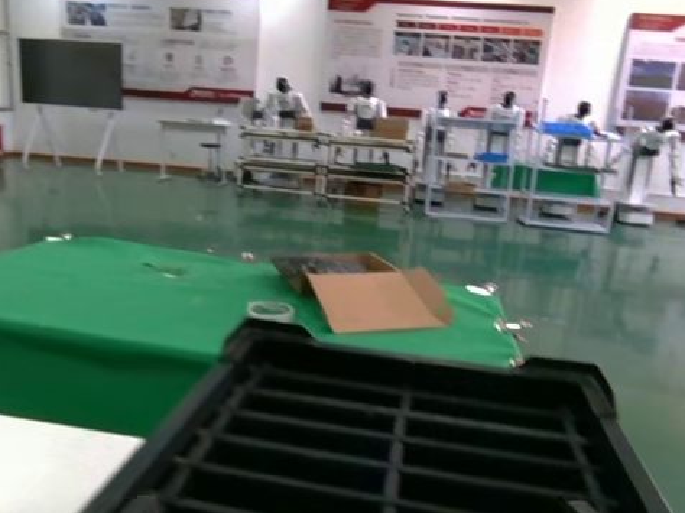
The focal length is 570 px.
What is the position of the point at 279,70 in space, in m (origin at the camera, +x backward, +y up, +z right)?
(-7.128, 2.334, -0.791)

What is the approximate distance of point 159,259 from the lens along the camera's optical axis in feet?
4.63

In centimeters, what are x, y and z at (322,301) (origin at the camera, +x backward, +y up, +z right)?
(-111.3, -8.8, -3.9)

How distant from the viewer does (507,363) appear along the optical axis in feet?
3.14

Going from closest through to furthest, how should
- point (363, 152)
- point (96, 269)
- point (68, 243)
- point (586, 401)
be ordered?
point (586, 401), point (96, 269), point (68, 243), point (363, 152)

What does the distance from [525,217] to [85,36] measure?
5934mm

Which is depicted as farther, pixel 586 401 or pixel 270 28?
pixel 270 28

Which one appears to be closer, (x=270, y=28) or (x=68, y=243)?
(x=68, y=243)

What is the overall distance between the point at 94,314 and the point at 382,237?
4336 mm

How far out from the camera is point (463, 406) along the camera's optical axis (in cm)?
50.4

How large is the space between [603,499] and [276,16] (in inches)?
291.72

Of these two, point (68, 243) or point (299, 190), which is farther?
point (299, 190)

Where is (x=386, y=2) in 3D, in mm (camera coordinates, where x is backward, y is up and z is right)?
(-6899, 3065, 528)

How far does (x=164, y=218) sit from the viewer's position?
5236 millimetres

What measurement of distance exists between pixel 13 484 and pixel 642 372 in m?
3.11

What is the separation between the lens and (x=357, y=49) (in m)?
7.02

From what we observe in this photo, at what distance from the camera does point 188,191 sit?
6.66m

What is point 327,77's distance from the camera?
7.10 metres

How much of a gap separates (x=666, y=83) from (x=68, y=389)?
732.5 cm

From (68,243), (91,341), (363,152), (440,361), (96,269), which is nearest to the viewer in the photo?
(440,361)

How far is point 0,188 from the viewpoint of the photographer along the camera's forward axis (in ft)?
19.01

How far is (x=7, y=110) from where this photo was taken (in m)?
7.35

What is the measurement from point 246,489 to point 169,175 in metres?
7.56
